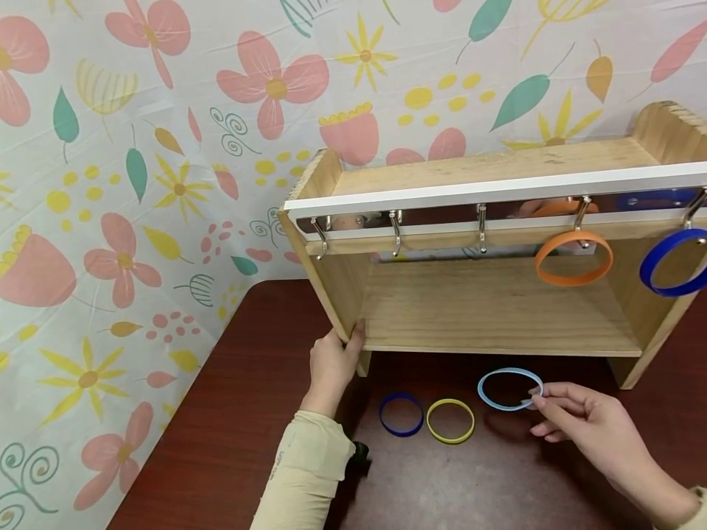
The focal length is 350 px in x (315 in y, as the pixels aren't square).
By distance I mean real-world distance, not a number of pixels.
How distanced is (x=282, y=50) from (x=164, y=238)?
395 millimetres

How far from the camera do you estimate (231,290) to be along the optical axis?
824 mm

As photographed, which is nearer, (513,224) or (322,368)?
(513,224)

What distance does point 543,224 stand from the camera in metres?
0.316

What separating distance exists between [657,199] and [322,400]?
43.2cm

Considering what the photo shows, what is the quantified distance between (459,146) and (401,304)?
280 millimetres

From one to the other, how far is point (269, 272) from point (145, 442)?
0.421 meters

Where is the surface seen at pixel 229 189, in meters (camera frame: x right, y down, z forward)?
(-0.228, -0.154, 0.653)

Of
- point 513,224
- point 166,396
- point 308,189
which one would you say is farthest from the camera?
point 166,396

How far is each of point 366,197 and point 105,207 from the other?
0.425m

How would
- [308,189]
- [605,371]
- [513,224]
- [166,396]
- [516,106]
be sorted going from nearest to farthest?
[513,224] → [308,189] → [516,106] → [605,371] → [166,396]

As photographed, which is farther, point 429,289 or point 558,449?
point 429,289

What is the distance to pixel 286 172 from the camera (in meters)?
0.568

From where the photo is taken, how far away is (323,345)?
0.510 m

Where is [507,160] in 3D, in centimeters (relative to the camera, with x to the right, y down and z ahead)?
(19.5, -14.8, 43.7)

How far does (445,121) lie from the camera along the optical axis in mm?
474

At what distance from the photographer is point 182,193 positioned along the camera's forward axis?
0.653 metres

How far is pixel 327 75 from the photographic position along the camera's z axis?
0.455m

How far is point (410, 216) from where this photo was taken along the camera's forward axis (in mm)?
665

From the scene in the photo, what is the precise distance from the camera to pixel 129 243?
56.2 cm

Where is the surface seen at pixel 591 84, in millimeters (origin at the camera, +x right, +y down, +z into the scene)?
(279, -235, 401)

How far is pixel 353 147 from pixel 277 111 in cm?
11.9
